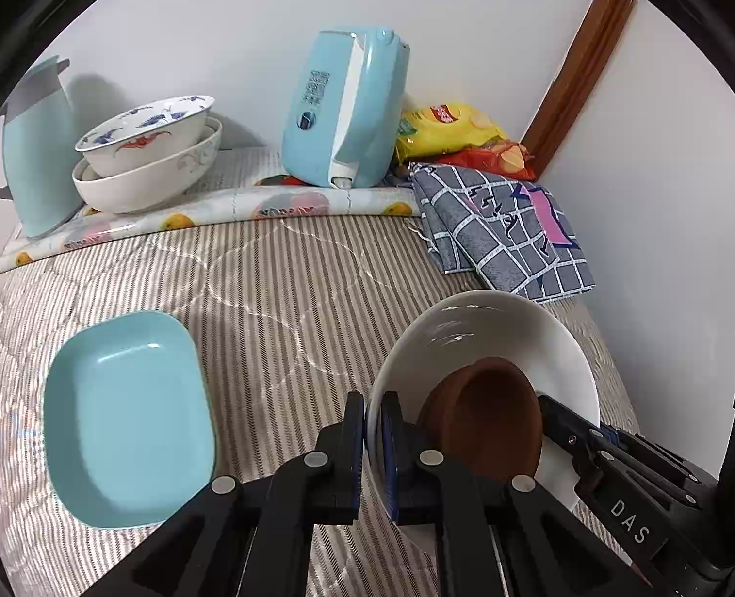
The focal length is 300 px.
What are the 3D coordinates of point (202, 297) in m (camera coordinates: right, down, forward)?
(-0.143, -0.004, 0.230)

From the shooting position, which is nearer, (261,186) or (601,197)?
(261,186)

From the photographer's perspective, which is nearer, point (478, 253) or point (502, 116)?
point (478, 253)

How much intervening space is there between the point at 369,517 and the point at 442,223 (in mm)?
285

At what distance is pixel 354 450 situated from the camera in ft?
0.26

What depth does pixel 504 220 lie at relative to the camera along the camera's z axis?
0.34 meters

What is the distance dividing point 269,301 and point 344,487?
0.654 ft

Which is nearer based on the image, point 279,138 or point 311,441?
point 311,441

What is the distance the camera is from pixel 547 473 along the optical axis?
0.12m

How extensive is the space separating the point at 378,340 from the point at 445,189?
0.18 metres

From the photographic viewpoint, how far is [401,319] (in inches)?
10.43

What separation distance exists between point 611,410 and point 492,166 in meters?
0.37

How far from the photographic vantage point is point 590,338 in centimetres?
33.3

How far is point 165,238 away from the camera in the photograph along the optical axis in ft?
0.83

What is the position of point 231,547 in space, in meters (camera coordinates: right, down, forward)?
(-0.032, 0.056, 0.045)

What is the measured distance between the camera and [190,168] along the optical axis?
24.3cm

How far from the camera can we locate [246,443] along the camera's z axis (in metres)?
0.17

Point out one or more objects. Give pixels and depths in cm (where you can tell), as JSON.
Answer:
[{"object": "blue kettle", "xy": [347, 109]}, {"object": "striped quilt", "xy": [288, 298], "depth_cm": 25.0}, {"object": "blue jug", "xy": [36, 148]}, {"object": "light-blue rectangular dish", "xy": [128, 434], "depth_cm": 13.9}, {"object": "white bowl", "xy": [478, 327], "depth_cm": 13.8}]
